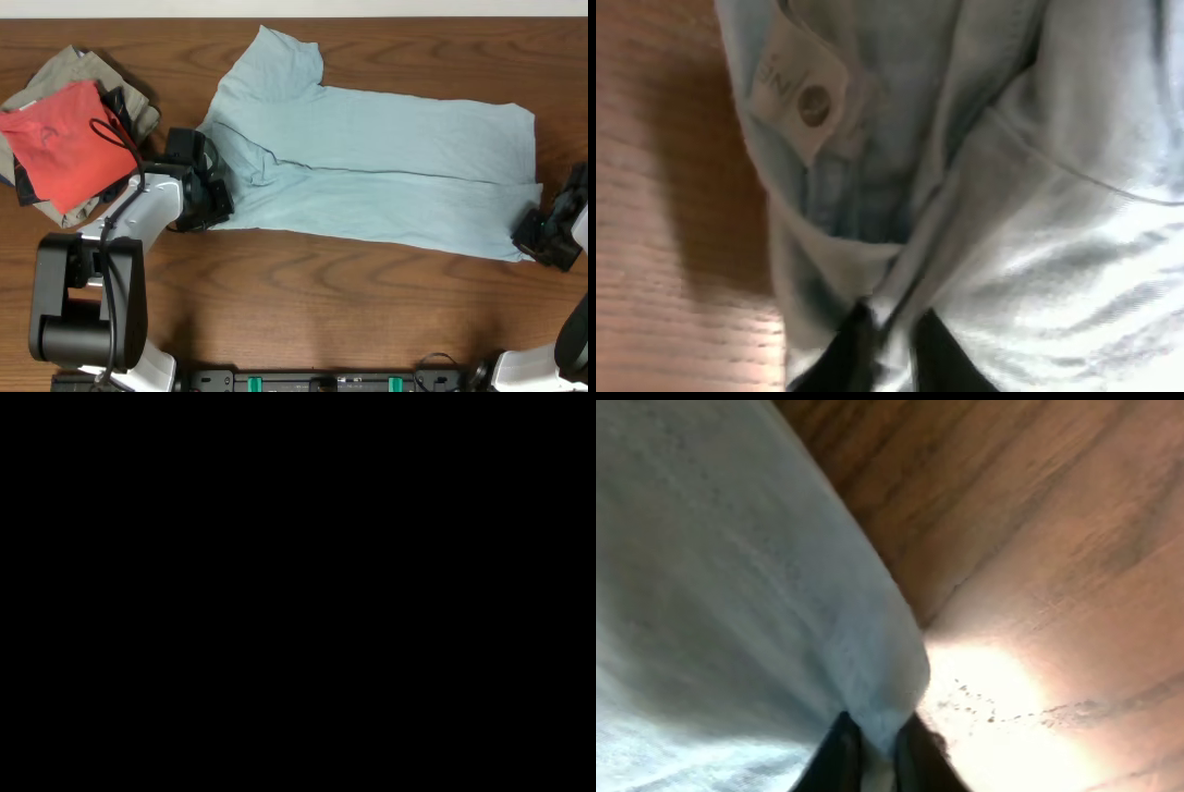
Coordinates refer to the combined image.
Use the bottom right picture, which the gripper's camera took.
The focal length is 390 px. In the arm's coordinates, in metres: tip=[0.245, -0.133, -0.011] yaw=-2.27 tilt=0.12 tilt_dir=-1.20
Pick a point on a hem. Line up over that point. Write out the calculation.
Hem: pixel (816, 528)
Spot straight below the gripper: (874, 740)
Gap right in the picture ≈ -0.012 m
Gap up in the picture ≈ 0.051 m
Picture right, in the arm's axes = (cos(yaw), sin(yaw)) = (cos(-2.27), sin(-2.27)) = (-0.644, -0.765)
Picture up, in the arm's axes = (-sin(yaw), cos(yaw)) = (0.765, -0.644)
Move = gap right × picture right + gap up × picture up = -0.012 × (-0.644, -0.765) + 0.051 × (0.765, -0.644) = (0.047, -0.024) m
Target = tip + move = (0.245, -0.133) + (0.047, -0.024) = (0.292, -0.157) m
Distance to move = √(0.047² + (-0.024)²) = 0.053 m
Lined up already (within 0.02 m)? 0.053 ≥ 0.02, so no
